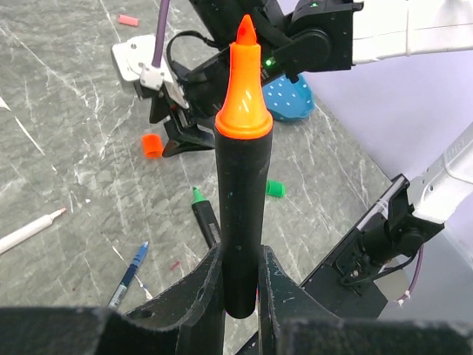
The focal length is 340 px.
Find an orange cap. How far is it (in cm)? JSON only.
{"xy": [152, 143], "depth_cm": 48.7}
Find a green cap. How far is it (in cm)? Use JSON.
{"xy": [275, 187], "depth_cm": 56.7}
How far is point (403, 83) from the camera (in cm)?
73.1
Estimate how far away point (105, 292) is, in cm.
37.0
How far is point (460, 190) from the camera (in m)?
0.44
